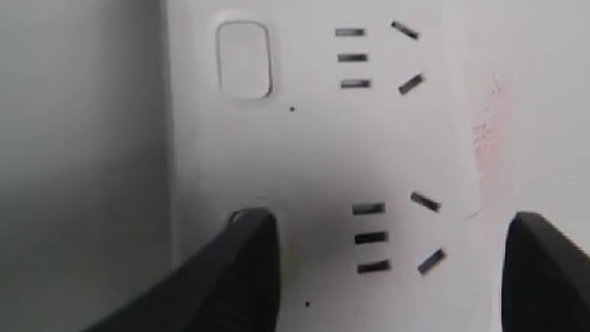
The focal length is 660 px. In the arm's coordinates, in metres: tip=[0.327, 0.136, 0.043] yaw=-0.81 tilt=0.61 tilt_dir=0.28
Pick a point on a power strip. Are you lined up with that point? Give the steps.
Power strip: at (319, 114)
Where the gripper would land if lowered straight down: (348, 280)
Offset right in the picture ≈ -0.007 m
Offset up in the picture ≈ 0.037 m
Picture right, in the arm's axes = (cos(yaw), sin(yaw)) = (cos(-0.81), sin(-0.81)) = (0.689, -0.724)
Picture up, in the arm's axes = (-sin(yaw), cos(yaw)) = (0.724, 0.689)
Move = offset right × picture right + offset up × picture up = -0.007 × (0.689, -0.724) + 0.037 × (0.724, 0.689) = (0.022, 0.031) m
New position = tip + move = (0.327, 0.136) + (0.022, 0.031) = (0.349, 0.167) m
Length of the move = √(0.022² + 0.031²) = 0.038 m
Lined up (within 0.02 m)? 0.038 ≥ 0.02, so no
